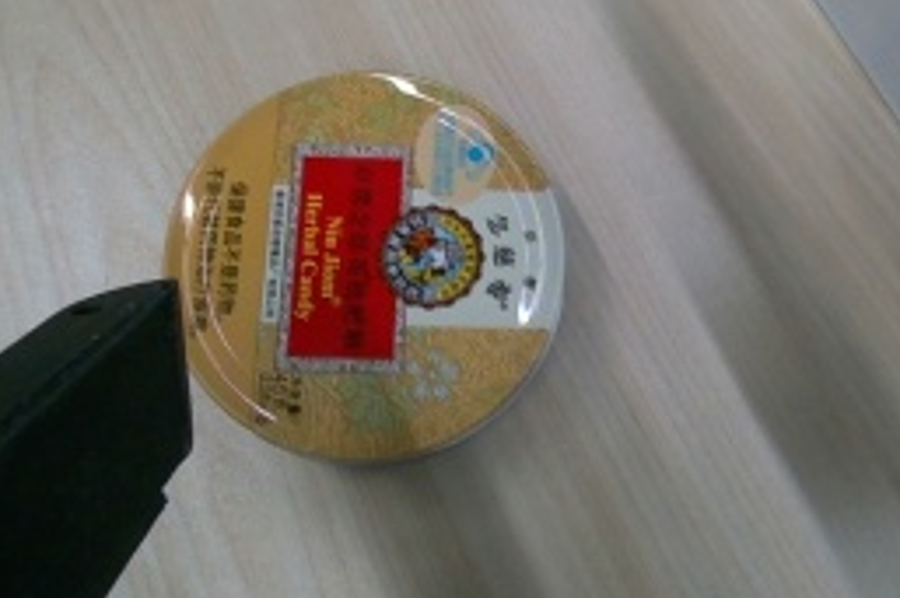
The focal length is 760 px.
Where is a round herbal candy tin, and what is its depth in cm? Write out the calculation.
Location: (362, 243)
Edge pixels: (166, 267), (562, 267)
Size in pixels = 562 − 166 = 396 px
Physical size ≈ 6.8 cm
Depth = focal length × physical size / size in pixels = 760 × 6.8 / 396 = 13.1 cm
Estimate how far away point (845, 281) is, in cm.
15.8
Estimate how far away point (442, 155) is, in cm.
13.7
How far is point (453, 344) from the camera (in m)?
0.129
